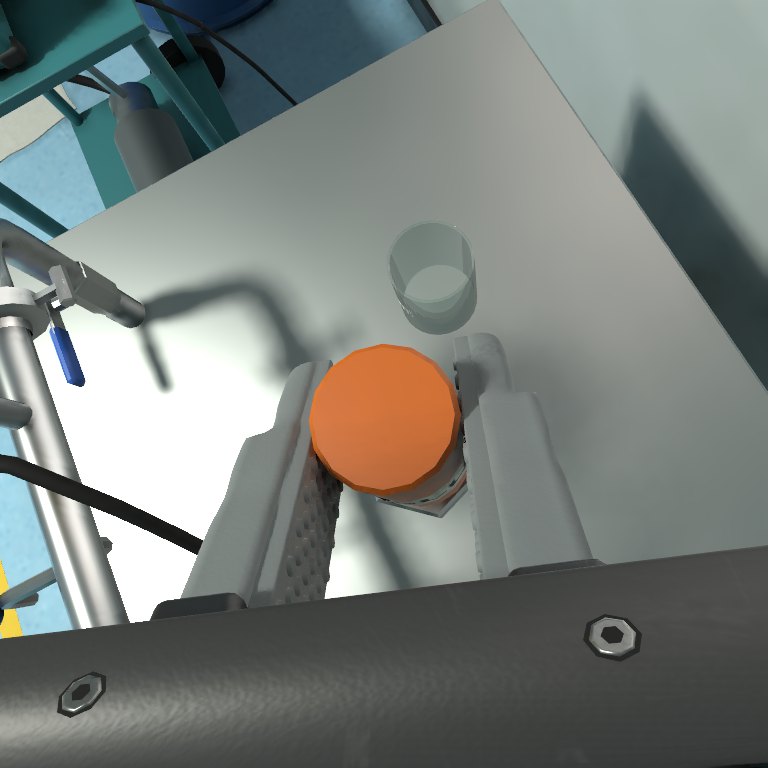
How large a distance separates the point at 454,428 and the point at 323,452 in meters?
0.02

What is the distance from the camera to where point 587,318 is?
1.764 ft

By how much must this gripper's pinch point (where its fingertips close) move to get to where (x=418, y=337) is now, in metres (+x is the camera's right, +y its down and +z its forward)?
(0.026, -0.041, 0.406)

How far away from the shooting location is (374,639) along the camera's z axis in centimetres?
6.1

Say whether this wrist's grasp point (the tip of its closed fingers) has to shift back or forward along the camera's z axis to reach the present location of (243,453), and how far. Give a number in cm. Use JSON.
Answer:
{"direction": "back", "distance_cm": 3.3}

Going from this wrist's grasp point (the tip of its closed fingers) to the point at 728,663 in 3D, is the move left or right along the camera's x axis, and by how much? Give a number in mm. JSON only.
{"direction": "right", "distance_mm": 24}

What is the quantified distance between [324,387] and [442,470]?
26 millimetres

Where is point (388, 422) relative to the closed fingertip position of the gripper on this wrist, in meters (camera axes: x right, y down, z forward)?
(-0.003, 0.007, -0.037)

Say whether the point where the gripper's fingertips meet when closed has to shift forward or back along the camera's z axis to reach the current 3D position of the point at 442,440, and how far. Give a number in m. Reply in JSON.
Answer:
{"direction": "back", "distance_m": 0.039}

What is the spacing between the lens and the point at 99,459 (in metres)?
0.58

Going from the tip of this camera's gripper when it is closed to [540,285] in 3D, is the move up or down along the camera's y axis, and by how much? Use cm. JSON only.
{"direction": "up", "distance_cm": 8.4}

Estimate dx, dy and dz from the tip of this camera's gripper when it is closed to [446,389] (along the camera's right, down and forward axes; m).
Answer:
(0.007, 0.001, -0.038)

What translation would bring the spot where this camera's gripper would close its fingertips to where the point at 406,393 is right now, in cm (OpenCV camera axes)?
(0.0, 0.2, -3.7)

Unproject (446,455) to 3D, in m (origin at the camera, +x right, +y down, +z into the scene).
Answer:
(0.011, 0.013, 0.113)

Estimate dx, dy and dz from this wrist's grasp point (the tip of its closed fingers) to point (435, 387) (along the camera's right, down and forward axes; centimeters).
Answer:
(0.5, 0.1, -3.7)

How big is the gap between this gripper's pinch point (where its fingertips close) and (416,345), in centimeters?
40.6

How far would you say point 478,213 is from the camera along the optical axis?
1.882 feet

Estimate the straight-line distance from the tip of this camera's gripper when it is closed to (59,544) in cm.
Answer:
27.4

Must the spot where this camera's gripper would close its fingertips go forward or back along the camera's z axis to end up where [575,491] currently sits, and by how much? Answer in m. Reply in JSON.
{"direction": "forward", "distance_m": 0.357}

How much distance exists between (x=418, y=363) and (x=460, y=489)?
6.5 centimetres
